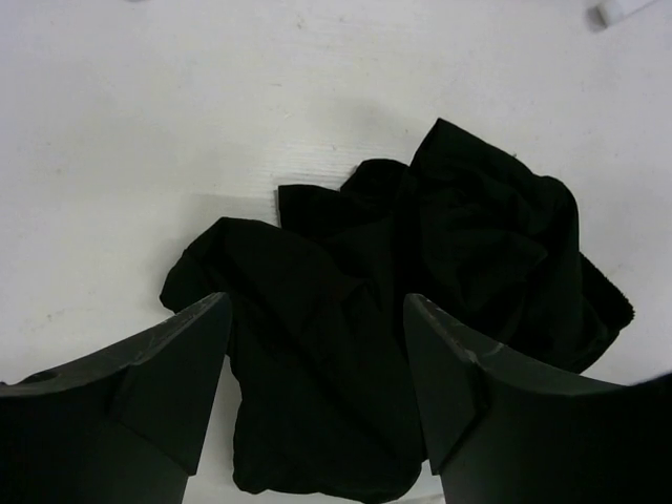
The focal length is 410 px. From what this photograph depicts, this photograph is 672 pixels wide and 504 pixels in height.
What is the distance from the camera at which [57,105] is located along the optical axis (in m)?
0.35

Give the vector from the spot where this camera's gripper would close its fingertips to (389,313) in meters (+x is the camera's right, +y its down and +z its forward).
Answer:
(0.043, 0.025, 0.159)

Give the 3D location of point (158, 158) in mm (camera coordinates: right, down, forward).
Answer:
(-162, -90, 367)

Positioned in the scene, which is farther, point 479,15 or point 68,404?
point 479,15

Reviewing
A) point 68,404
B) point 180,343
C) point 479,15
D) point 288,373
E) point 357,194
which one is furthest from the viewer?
point 479,15

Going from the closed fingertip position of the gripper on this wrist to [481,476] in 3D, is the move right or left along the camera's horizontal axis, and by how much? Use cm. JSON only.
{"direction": "right", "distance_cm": 3.3}

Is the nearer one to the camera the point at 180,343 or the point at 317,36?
the point at 180,343

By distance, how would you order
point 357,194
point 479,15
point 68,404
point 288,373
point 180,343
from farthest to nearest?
point 479,15
point 357,194
point 288,373
point 180,343
point 68,404

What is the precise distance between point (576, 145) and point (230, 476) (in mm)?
518

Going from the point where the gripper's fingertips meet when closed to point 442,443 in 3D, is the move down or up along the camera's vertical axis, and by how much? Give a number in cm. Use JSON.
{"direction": "down", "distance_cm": 3.0}

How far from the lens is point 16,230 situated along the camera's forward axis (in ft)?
1.11

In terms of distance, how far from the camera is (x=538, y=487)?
6.2 cm

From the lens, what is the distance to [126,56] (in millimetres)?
362

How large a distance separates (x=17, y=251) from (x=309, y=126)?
27.6cm

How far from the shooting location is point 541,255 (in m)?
0.32

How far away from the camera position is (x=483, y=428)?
7.5 cm

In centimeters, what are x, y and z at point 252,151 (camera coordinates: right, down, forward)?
(-8.2, -10.0, 38.8)

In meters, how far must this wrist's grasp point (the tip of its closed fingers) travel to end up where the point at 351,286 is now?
0.16

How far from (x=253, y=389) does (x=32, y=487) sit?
0.26 m

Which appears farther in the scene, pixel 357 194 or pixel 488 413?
pixel 357 194

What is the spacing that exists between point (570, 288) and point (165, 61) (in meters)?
0.40

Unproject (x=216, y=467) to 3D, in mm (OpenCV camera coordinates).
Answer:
(-113, 194, 376)

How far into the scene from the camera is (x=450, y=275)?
0.978 feet

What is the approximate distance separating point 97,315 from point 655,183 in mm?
643

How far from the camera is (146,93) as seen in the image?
36.5 centimetres

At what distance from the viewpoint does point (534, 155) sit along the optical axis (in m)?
0.47

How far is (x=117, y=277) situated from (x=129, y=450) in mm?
321
